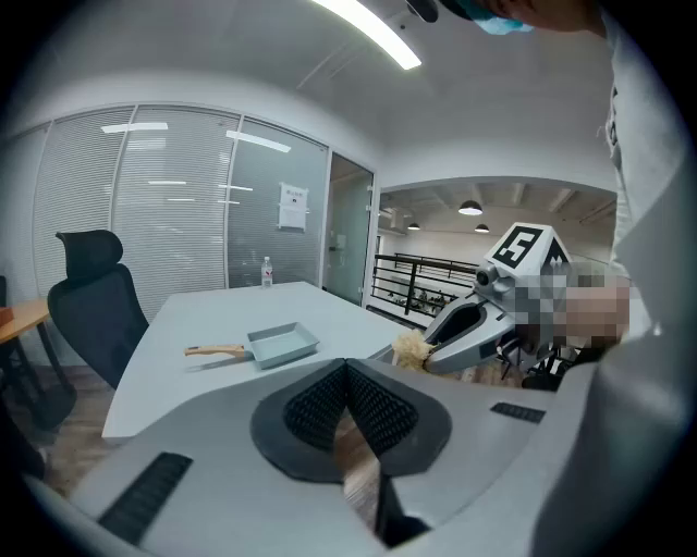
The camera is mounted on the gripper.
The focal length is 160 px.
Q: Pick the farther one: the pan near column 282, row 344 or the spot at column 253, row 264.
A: The spot at column 253, row 264 is the farther one.
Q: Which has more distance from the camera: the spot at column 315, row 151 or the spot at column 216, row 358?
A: The spot at column 315, row 151 is further.
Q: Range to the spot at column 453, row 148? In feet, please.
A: 4.8 ft or so.
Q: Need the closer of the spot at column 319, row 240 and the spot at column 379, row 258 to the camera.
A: The spot at column 319, row 240 is closer.
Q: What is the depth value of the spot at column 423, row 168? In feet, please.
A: Estimated at 6.0 ft.
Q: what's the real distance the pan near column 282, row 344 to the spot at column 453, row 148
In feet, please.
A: That's roughly 8.4 ft.
